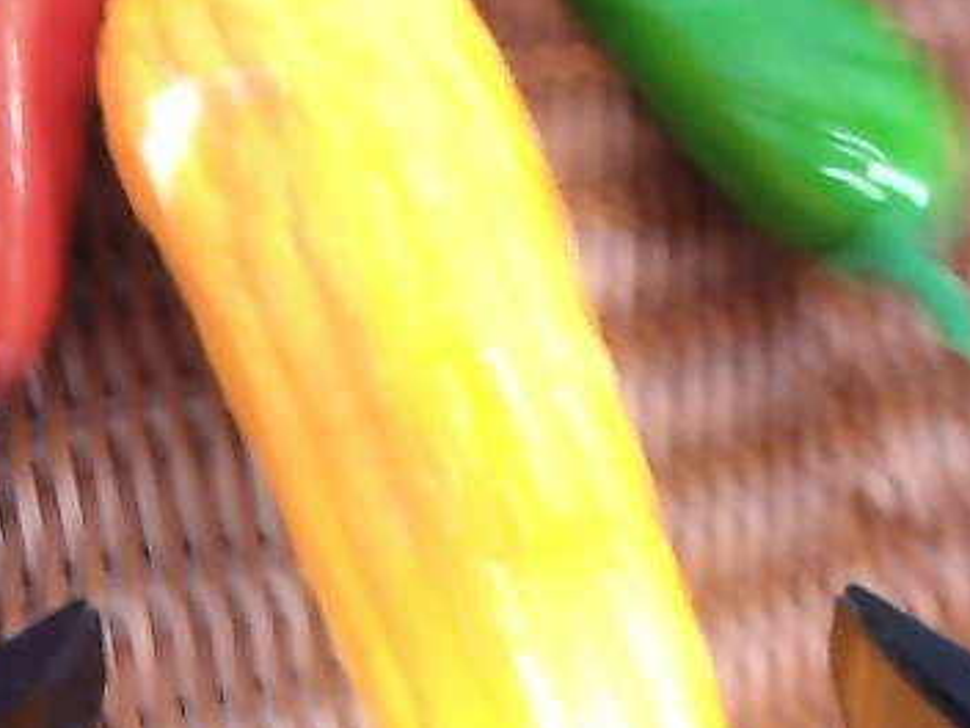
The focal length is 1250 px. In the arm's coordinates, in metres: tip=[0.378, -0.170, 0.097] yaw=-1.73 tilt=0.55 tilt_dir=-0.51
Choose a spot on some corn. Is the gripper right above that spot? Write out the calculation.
Corn: at (428, 494)
Where the gripper would land: (450, 616)
Error right in the image: about -0.003 m
Error up in the image: about 0.013 m
Image right, in the arm's axes = (cos(yaw), sin(yaw)) = (cos(-1.73), sin(-1.73)) = (-0.159, -0.987)
Image up, in the arm's axes = (-sin(yaw), cos(yaw)) = (0.987, -0.159)
Move = error right * image right + error up * image up = -0.003 * (-0.159, -0.987) + 0.013 * (0.987, -0.159) = (0.013, 0.001) m
Target = tip + move = (0.378, -0.170) + (0.013, 0.001) = (0.391, -0.169) m
Length of the move = sqrt(0.013^2 + 0.001^2) = 0.013 m
Lined up (within 0.02 m)? 0.013 < 0.02, so yes
